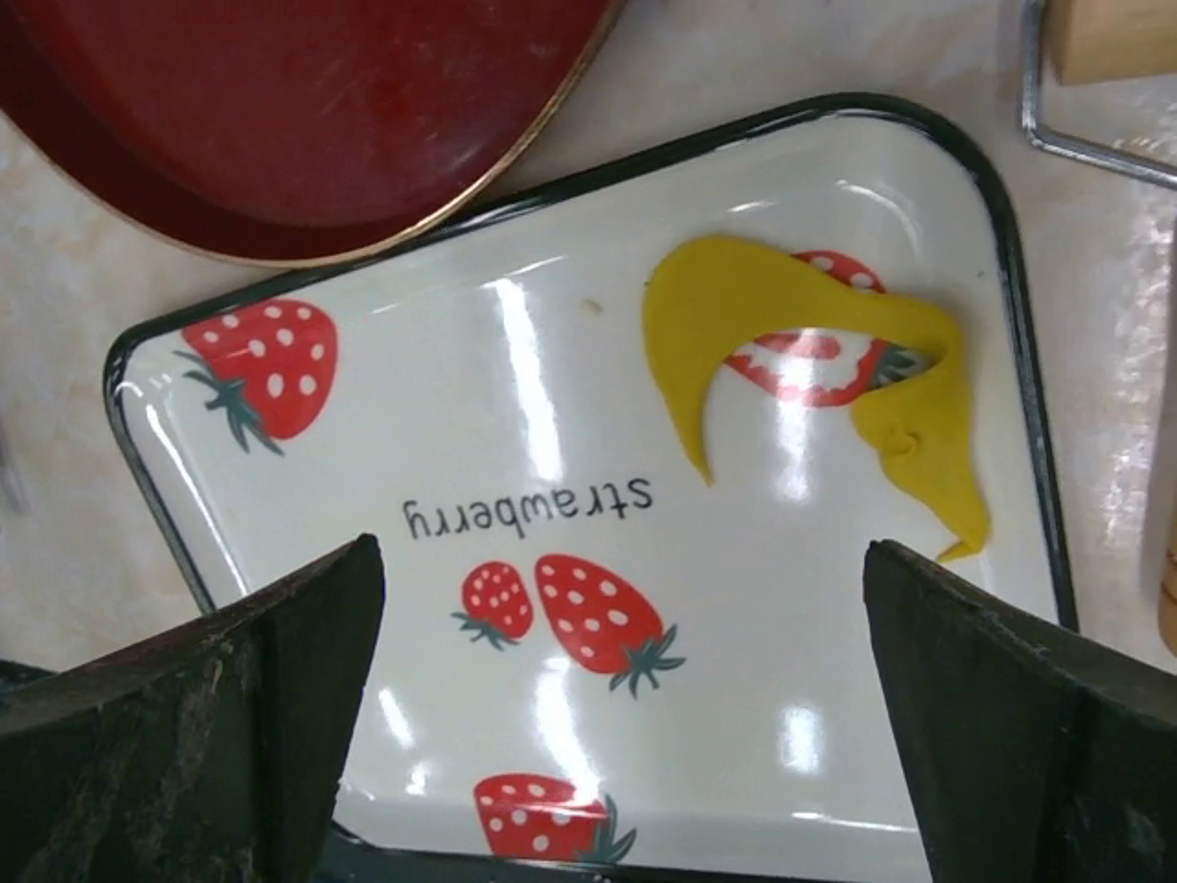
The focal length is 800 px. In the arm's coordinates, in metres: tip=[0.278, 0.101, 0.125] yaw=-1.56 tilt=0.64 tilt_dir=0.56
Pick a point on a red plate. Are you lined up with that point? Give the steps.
Red plate: pixel (284, 127)
Going straight down, the gripper lands at: (756, 404)
Gap right in the picture ≈ -0.167 m
Gap up in the picture ≈ 0.081 m
Picture right, in the arm's axes = (cos(yaw), sin(yaw)) = (cos(-1.56), sin(-1.56)) = (0.011, -1.000)
Picture up, in the arm's axes = (-sin(yaw), cos(yaw)) = (1.000, 0.011)
Move = gap right * picture right + gap up * picture up = -0.167 * (0.011, -1.000) + 0.081 * (1.000, 0.011) = (0.079, 0.168) m
Target = tip + move = (0.278, 0.101) + (0.079, 0.168) = (0.357, 0.269) m
Length of the move = sqrt(0.079^2 + 0.168^2) = 0.186 m
Lined up (within 0.02 m)? 0.186 >= 0.02, so no
